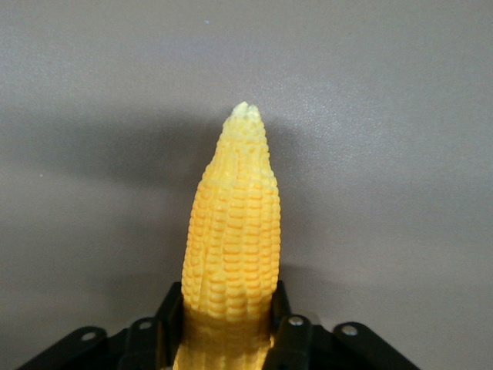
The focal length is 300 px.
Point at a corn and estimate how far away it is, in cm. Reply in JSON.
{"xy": [229, 273], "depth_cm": 12.2}
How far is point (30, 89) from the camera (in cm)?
14.8
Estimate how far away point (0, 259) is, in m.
0.163
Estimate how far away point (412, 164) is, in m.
0.151
